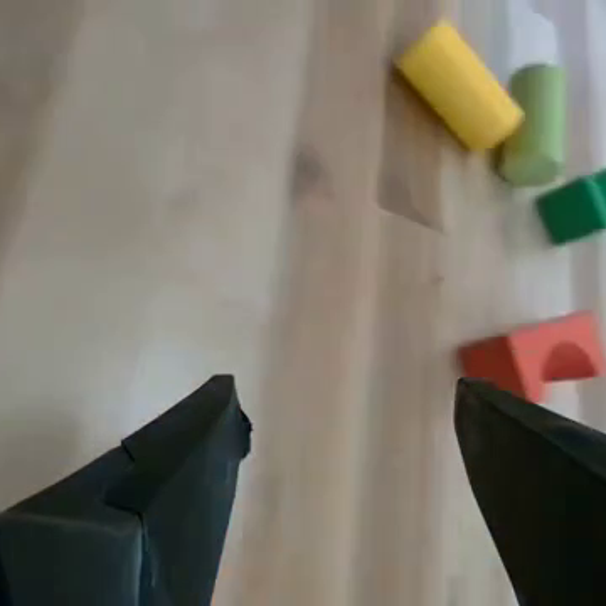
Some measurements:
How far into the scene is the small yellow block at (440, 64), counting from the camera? Approximately 0.249 metres.
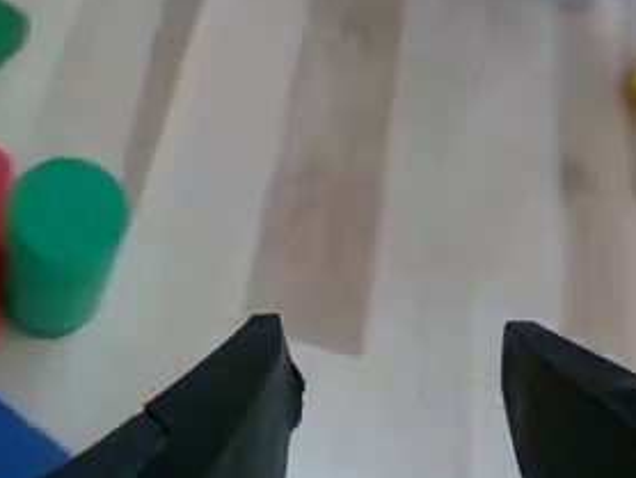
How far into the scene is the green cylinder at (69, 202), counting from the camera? Approximately 0.187 metres.
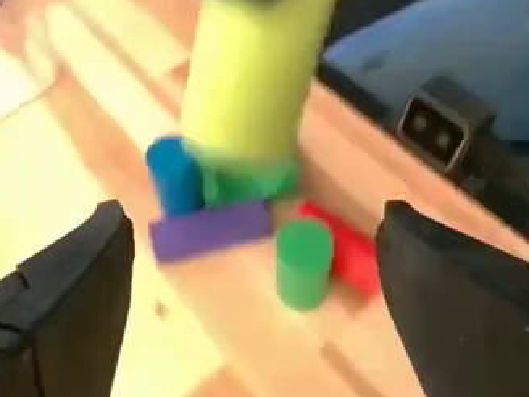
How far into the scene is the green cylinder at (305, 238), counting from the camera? Approximately 0.266 metres.
